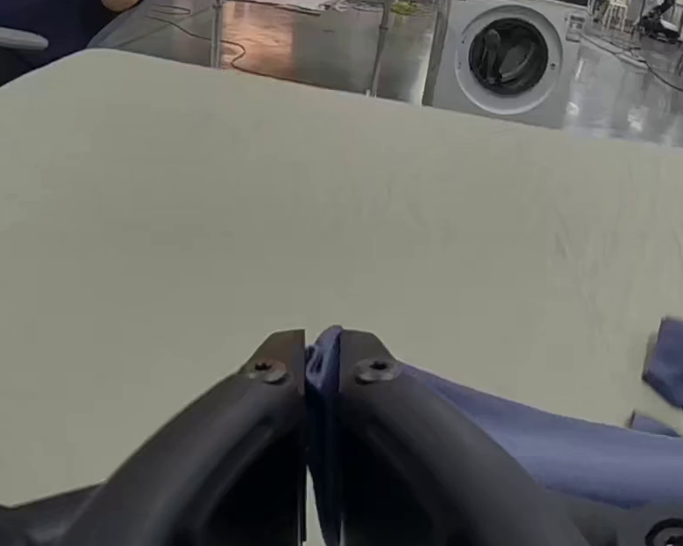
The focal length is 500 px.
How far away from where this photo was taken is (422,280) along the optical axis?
1.773 ft

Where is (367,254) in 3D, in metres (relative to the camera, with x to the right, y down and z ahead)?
(0.029, -0.020, 0.564)

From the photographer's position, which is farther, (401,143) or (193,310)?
(401,143)

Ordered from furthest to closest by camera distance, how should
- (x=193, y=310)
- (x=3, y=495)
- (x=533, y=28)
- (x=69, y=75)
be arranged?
1. (x=533, y=28)
2. (x=69, y=75)
3. (x=193, y=310)
4. (x=3, y=495)

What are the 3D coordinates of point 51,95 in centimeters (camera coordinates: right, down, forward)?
(-52.5, -28.9, 75.7)

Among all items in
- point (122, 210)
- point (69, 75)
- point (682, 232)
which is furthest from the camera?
point (69, 75)

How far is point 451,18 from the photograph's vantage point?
1.807m

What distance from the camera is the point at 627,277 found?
576 millimetres

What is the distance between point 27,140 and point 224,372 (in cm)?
49.8

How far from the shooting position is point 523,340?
0.483 meters

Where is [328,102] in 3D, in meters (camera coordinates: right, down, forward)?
(-0.025, -0.325, 0.918)

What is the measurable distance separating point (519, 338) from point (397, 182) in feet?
1.019

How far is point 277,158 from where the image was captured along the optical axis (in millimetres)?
712

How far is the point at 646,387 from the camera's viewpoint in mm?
438

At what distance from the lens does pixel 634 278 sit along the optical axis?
22.64 inches

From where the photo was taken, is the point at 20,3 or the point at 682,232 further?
the point at 20,3

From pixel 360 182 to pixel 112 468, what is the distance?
491mm

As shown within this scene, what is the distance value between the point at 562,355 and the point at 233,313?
318 mm

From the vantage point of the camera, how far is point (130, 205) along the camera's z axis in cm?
55.9

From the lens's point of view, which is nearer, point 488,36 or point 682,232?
point 682,232

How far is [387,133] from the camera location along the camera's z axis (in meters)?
0.842

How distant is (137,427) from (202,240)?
242mm

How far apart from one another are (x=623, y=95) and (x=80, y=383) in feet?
14.053
